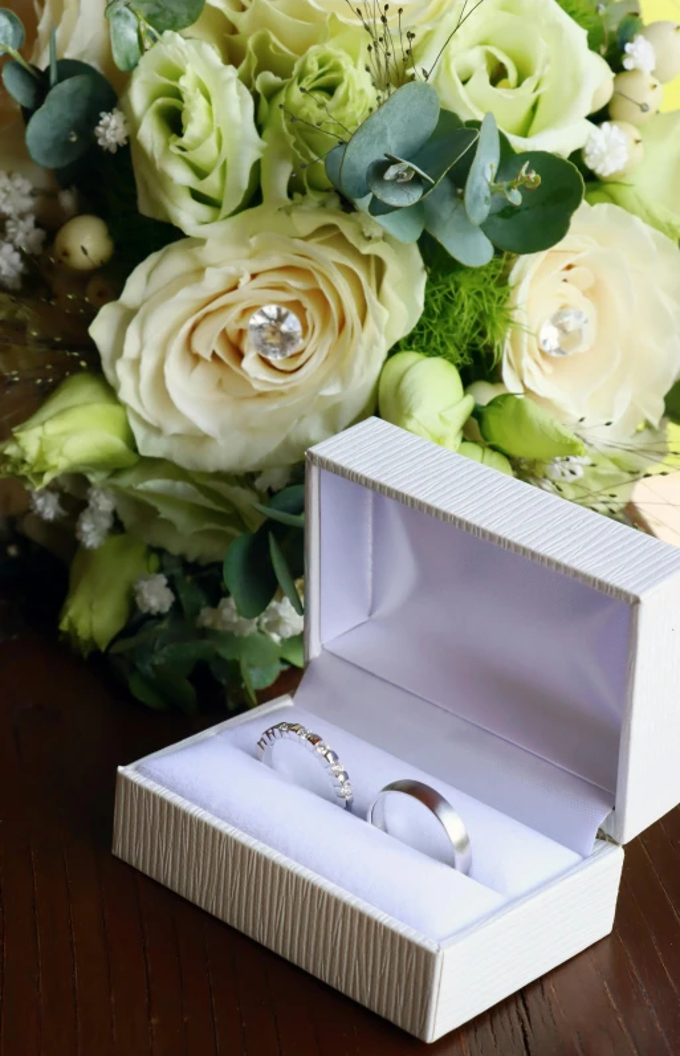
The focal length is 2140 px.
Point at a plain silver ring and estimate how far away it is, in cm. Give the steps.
Location: (435, 808)
Opposite edges: (385, 787), (471, 851)
Size in the image = sqrt((471 - 385)^2 + (851 - 787)^2) = 107 px
True size: about 2.1 cm
Depth = focal length * true size / size in the image = 2140 * 2.1 / 107 = 42.0 cm
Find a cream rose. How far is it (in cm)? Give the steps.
Location: (218, 353)
Opposite edges: (125, 403), (419, 255)
Size in the image = sqrt((419 - 125)^2 + (403 - 255)^2) = 329 px
True size: about 7.3 cm
Depth = focal length * true size / size in the image = 2140 * 7.3 / 329 = 47.5 cm
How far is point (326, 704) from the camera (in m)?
0.471
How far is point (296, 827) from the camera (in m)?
0.430
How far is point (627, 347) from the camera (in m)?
0.507
